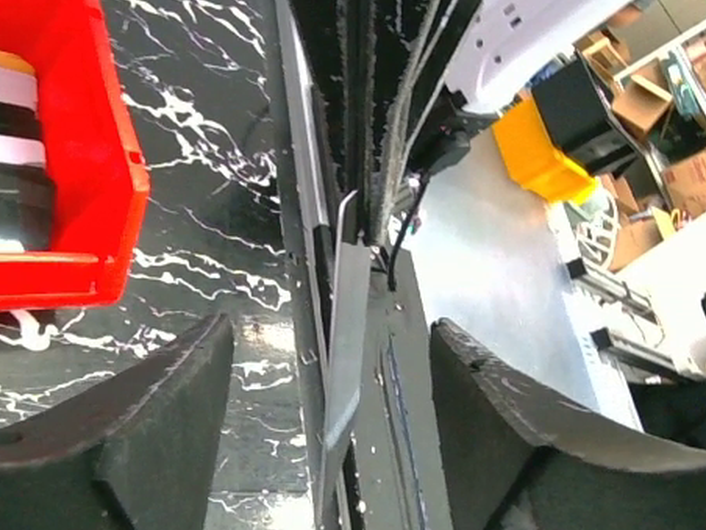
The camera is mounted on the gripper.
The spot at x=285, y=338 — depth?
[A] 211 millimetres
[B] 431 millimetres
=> [B]
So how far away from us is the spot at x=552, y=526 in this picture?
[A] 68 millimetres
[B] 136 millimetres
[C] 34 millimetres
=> [A]
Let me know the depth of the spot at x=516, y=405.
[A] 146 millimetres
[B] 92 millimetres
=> [B]
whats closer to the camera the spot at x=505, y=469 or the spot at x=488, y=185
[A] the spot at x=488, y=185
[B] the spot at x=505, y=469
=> [B]
